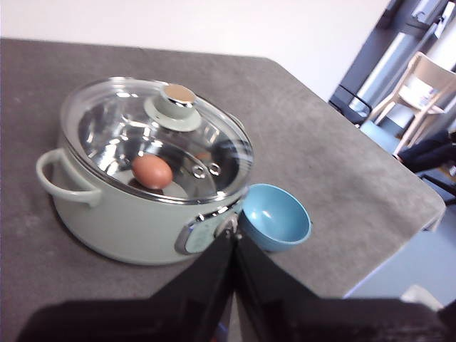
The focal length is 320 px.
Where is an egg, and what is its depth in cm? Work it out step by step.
Location: (152, 171)
Endpoints: (137, 156), (166, 186)
Apparent size = √((166 − 137)² + (186 − 156)²) = 42 px
Actual size ≈ 5.6 cm
Depth = focal length × actual size / apparent size = 320 × 5.6 / 42 = 42.7 cm
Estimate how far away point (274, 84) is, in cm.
105.2
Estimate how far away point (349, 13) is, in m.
1.37
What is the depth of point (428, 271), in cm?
179.6
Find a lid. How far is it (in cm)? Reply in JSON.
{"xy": [119, 119], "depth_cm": 44.8}
